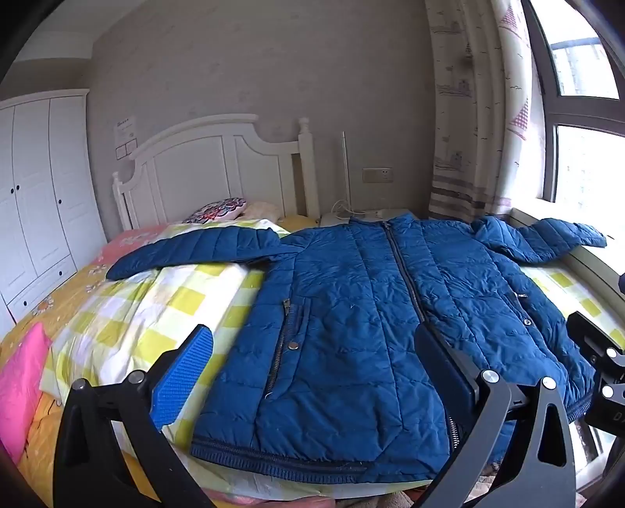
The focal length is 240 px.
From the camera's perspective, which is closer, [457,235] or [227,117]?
[457,235]

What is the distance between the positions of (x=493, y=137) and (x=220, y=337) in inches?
37.73

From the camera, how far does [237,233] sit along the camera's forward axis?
56.4cm

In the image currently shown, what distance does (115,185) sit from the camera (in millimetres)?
1348

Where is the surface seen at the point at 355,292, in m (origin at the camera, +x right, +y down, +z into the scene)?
(0.068, 0.054, 0.385)

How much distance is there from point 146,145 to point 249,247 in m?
1.428

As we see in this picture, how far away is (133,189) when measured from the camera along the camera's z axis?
1368 mm

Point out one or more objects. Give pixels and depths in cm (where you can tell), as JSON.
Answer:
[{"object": "blue quilted jacket", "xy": [352, 313], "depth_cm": 34.1}, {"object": "pink cushion", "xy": [20, 379]}, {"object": "patterned pillow", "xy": [219, 209], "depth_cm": 108.0}, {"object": "white headboard", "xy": [211, 168], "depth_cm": 129.1}, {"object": "yellow-checked cover", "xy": [164, 309], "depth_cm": 34.8}, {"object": "white wardrobe", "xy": [39, 195]}]

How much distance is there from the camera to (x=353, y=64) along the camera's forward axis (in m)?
1.007

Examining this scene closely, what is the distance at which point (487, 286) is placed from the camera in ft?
1.158

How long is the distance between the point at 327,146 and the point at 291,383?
4.110 ft

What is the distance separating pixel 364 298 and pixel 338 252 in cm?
19.1

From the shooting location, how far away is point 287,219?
1.312 m

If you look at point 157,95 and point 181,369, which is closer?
point 181,369

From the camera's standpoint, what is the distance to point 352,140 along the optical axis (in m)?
1.207

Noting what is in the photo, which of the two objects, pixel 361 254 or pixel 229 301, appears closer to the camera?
pixel 229 301

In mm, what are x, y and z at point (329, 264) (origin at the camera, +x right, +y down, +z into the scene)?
(33, 11, 499)

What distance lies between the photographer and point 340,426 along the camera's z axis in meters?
0.184
